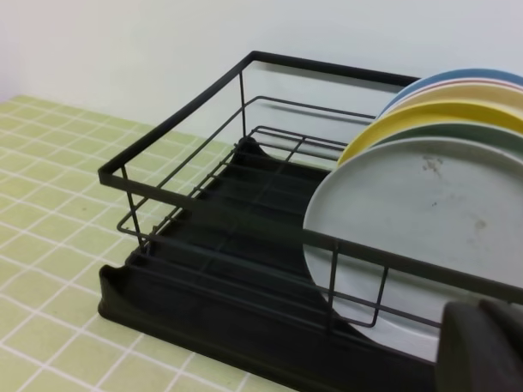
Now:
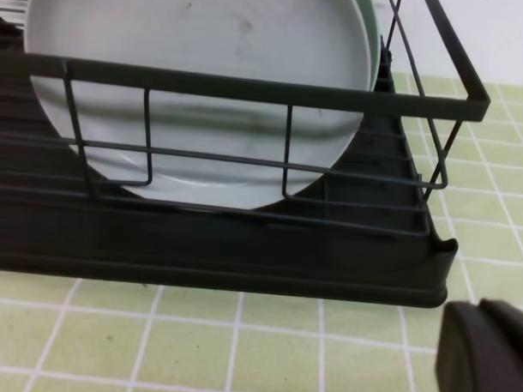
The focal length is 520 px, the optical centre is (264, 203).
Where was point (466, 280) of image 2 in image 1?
out of view
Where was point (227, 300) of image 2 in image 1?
out of view
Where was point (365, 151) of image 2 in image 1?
out of view
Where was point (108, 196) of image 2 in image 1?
[337, 329]
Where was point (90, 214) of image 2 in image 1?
[321, 340]
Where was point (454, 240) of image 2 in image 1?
out of view
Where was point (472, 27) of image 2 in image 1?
out of view
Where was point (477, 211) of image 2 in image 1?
out of view
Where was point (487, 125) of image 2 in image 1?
out of view
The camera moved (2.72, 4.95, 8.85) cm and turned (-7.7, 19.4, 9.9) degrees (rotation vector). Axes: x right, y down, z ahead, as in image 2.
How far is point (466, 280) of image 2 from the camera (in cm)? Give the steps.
In image 1: out of view, so can't triangulate
Depth ≈ 34.8 cm
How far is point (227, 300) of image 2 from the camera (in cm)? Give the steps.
In image 1: out of view, so can't triangulate
Depth ≈ 30.9 cm
